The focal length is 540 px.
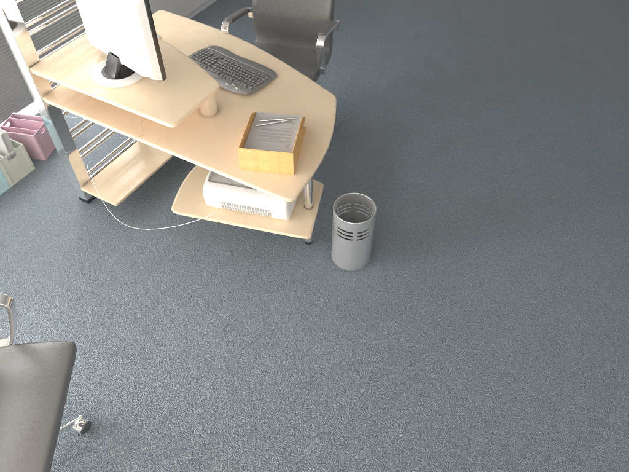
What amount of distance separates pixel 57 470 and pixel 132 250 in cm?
114

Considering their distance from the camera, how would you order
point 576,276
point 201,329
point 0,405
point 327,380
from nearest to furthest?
point 0,405
point 327,380
point 201,329
point 576,276

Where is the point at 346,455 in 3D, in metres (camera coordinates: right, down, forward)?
(0.13, 0.90, 2.23)

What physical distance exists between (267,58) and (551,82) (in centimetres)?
229

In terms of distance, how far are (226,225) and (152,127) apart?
2.54 feet

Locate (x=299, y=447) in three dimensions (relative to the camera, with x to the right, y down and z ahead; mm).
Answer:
(-62, 873, 2248)

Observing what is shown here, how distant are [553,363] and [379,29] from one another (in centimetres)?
305

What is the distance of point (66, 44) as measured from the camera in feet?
8.69

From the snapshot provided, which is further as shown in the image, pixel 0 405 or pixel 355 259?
pixel 355 259

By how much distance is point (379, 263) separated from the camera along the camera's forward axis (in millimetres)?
2878

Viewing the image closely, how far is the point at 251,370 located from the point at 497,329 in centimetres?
118

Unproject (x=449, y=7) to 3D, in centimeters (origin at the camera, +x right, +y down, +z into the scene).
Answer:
(117, -197, 471)

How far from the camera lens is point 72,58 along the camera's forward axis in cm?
254

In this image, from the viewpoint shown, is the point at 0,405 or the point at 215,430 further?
the point at 215,430

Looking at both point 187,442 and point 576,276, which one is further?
point 576,276

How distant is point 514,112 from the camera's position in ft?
12.3

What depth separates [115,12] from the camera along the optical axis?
218 cm

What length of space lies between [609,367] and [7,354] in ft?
8.21

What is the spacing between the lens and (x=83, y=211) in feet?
10.2

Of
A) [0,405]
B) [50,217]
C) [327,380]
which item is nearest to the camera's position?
[0,405]

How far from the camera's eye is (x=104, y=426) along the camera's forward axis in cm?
230

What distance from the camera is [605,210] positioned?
3.14 meters

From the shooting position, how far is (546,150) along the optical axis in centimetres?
348
